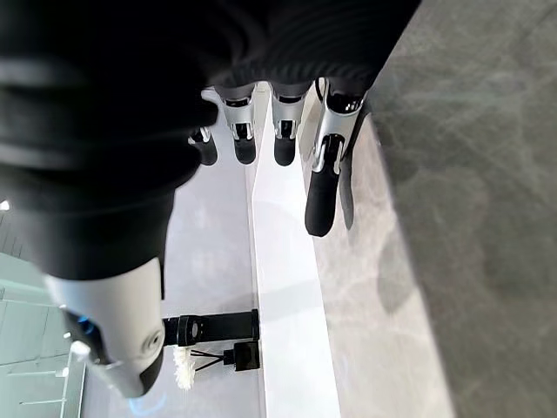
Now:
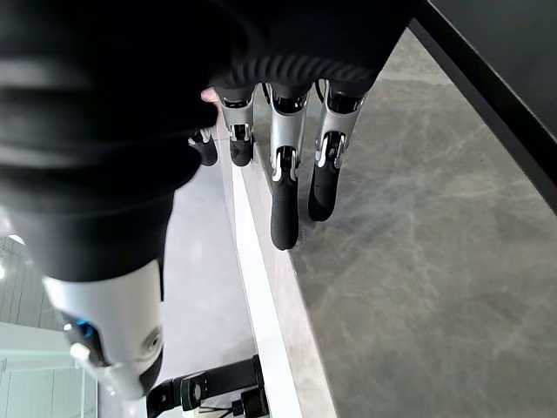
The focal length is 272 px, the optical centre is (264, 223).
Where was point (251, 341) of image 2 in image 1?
[250, 297]
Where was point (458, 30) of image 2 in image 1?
out of view
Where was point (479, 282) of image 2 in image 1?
out of view
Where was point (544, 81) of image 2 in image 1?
out of view
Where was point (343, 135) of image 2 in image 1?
on the gripper
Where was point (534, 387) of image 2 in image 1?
out of view
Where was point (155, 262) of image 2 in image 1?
on the gripper
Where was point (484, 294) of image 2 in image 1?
out of view
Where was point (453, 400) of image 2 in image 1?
out of view
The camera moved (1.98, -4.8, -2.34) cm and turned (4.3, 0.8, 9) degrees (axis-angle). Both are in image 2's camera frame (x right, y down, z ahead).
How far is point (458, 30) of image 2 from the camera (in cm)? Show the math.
Same point in image 1: out of view, so can't triangulate
Estimated depth ≈ 23.7 cm
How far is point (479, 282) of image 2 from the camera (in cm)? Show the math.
Same point in image 1: out of view, so can't triangulate
Estimated depth ≈ 13.6 cm
